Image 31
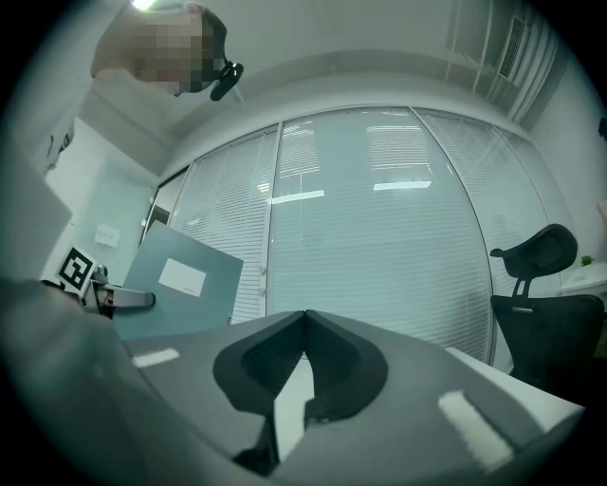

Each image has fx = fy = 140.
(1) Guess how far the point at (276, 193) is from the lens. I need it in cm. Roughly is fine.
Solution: 78
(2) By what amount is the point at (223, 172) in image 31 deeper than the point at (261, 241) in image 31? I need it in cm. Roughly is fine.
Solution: 31
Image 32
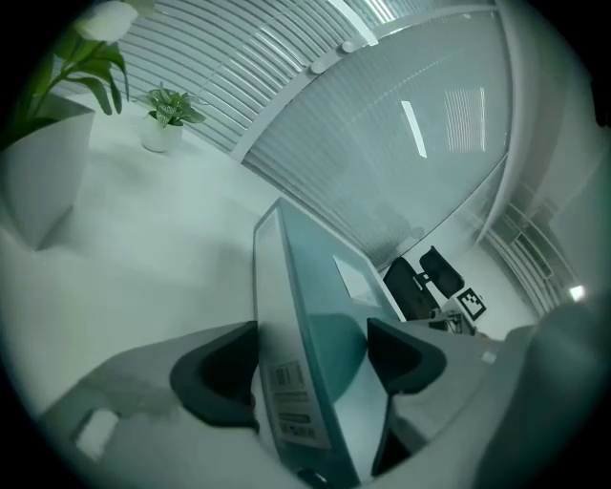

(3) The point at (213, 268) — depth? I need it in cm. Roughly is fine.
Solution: 11
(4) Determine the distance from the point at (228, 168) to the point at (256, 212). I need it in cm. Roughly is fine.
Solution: 13
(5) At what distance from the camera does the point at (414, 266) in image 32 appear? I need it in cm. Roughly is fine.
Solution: 84
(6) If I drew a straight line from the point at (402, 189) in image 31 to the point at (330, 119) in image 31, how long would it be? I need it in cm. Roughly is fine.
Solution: 78
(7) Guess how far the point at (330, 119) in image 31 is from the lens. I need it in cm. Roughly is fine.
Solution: 88
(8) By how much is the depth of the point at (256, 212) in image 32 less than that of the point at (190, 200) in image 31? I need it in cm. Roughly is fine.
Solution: 83
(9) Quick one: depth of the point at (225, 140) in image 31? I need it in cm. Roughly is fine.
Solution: 118
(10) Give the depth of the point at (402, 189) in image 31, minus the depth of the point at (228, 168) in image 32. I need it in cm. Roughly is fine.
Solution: 35
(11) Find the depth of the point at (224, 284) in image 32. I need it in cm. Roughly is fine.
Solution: 11
